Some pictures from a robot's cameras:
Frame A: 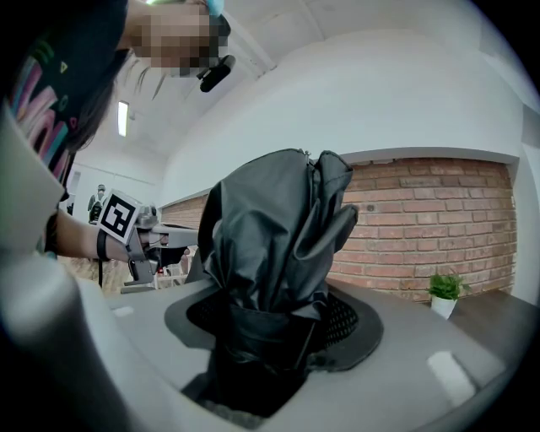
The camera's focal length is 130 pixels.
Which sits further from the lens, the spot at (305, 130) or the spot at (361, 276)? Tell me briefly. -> Looks like the spot at (305, 130).
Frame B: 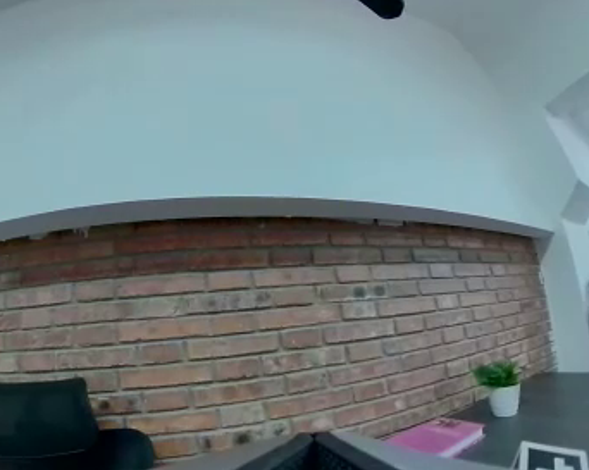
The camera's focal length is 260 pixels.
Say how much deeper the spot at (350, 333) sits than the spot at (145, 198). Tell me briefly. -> It's 11.2 centimeters farther away.
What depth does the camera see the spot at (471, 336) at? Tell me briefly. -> The spot at (471, 336) sits about 76.1 centimeters away.
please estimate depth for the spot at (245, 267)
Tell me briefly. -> Roughly 68.7 centimeters from the viewpoint.
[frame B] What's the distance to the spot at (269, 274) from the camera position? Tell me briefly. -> Roughly 69.3 centimeters.
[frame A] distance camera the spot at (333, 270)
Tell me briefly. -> The spot at (333, 270) sits about 55.2 centimeters away.
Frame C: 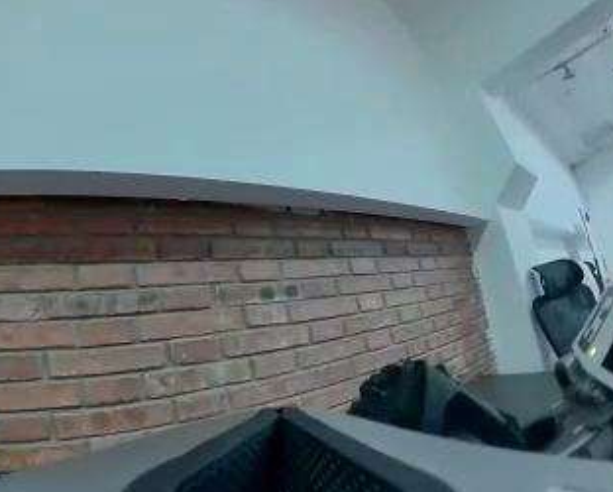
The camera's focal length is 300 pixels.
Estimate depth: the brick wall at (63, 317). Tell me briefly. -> Maybe 44.6 centimeters.
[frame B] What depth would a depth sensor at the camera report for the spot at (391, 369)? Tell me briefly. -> About 65.3 centimeters from the camera.
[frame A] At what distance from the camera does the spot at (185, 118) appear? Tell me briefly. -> The camera is 199.6 centimeters from the spot at (185, 118).
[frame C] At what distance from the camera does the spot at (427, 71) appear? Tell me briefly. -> The depth is 158.4 centimeters.
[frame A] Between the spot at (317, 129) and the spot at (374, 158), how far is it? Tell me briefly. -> Roughly 31.3 centimeters.
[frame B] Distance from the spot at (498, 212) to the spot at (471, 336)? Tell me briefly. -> It's about 49.0 centimeters.
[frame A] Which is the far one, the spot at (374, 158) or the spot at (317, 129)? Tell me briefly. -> The spot at (317, 129) is farther.
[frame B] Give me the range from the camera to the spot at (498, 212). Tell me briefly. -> Somewhere near 86.4 centimeters.
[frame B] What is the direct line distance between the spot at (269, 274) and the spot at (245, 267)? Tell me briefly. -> About 6.7 centimeters apart.
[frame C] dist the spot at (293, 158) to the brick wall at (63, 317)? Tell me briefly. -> roughly 62.2 centimeters
